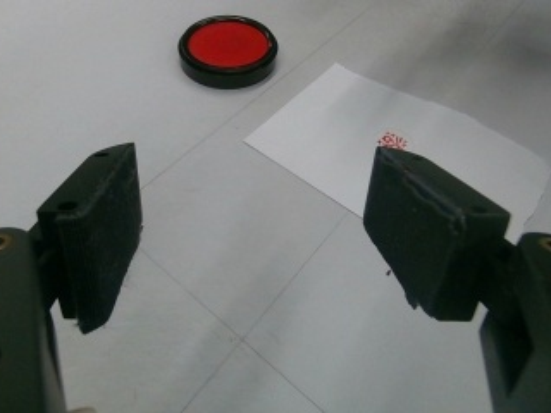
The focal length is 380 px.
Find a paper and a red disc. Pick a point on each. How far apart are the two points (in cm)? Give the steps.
Paper: pixel (348, 116), depth ≈ 23.7 cm
Red disc: pixel (228, 43), depth ≈ 25.9 cm
Difference across the image ≈ 9.5 cm
Depth difference = 25.9 - 23.7 = 2.2 cm
Straight-line distance = √(difference across the image² + depth difference²) = √(9.5² + 2.2²) = 9.8 cm
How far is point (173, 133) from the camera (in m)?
0.23
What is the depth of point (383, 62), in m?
0.27
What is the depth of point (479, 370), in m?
0.15
